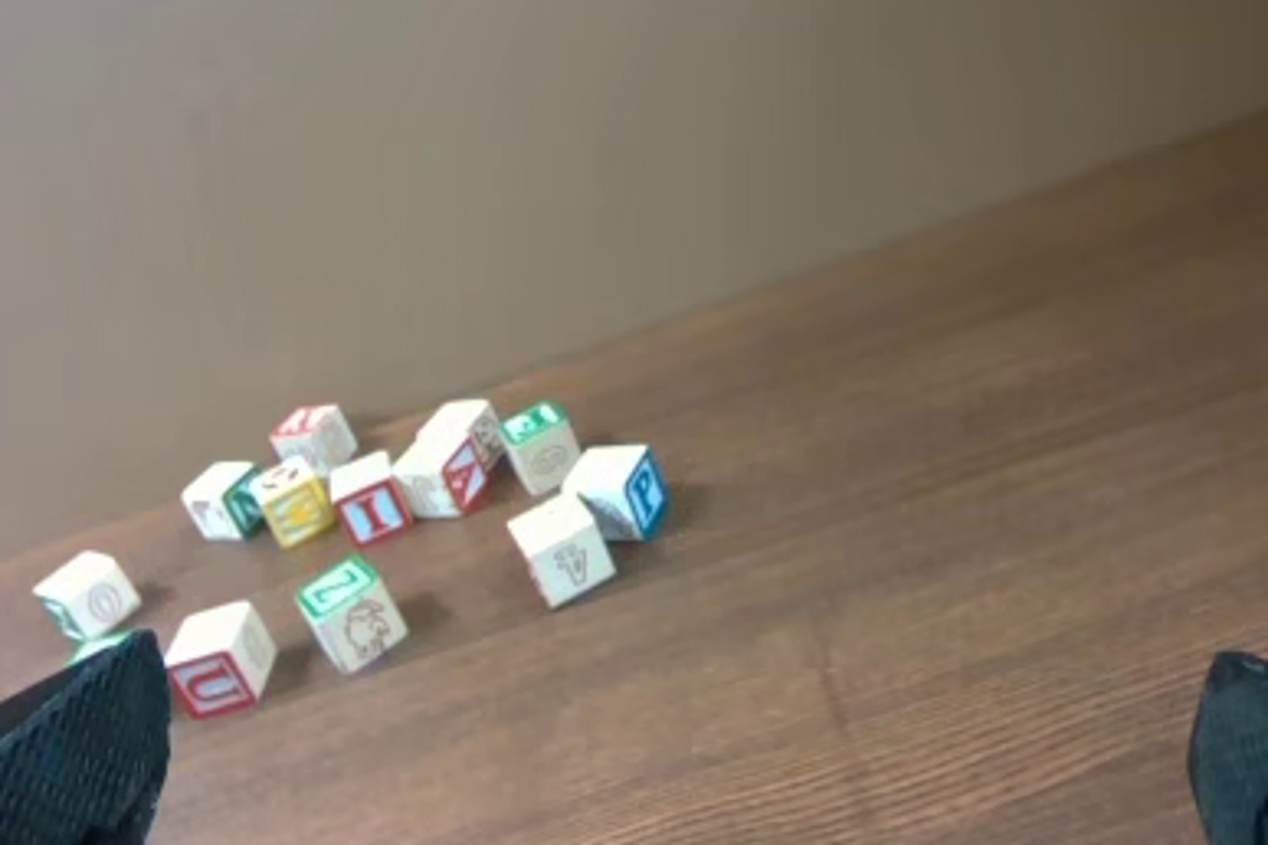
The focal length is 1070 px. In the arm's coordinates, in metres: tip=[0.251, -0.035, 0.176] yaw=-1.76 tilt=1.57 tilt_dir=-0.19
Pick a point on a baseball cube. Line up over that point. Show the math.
Baseball cube: pixel (345, 604)
Going straight down, the gripper lands: below the image
Gap right in the image ≈ -0.191 m
Gap up in the image ≈ 0.266 m
Image right, in the arm's axes = (cos(yaw), sin(yaw)) = (cos(-1.76), sin(-1.76)) = (-0.188, -0.982)
Image up, in the arm's axes = (-sin(yaw), cos(yaw)) = (0.982, -0.188)
Move = gap right × image right + gap up × image up = -0.191 × (-0.188, -0.982) + 0.266 × (0.982, -0.188) = (0.297, 0.138) m
Target = tip + move = (0.251, -0.035) + (0.297, 0.138) = (0.548, 0.103) m
Distance to move = √(0.297² + 0.138²) = 0.327 m
Lined up before the move (within 0.02 m)? 0.327 ≥ 0.02, so no
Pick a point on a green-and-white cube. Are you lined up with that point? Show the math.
Green-and-white cube: pixel (535, 430)
Going straight down, the gripper lands: below the image
Gap right in the image ≈ -0.121 m
Gap up in the image ≈ 0.362 m
Image right, in the arm's axes = (cos(yaw), sin(yaw)) = (cos(-1.76), sin(-1.76)) = (-0.188, -0.982)
Image up, in the arm's axes = (-sin(yaw), cos(yaw)) = (0.982, -0.188)
Move = gap right × image right + gap up × image up = -0.121 × (-0.188, -0.982) + 0.362 × (0.982, -0.188) = (0.378, 0.051) m
Target = tip + move = (0.251, -0.035) + (0.378, 0.051) = (0.629, 0.016) m
Distance to move = √(0.378² + 0.051²) = 0.381 m
Lined up (within 0.02 m)? 0.381 ≥ 0.02, so no
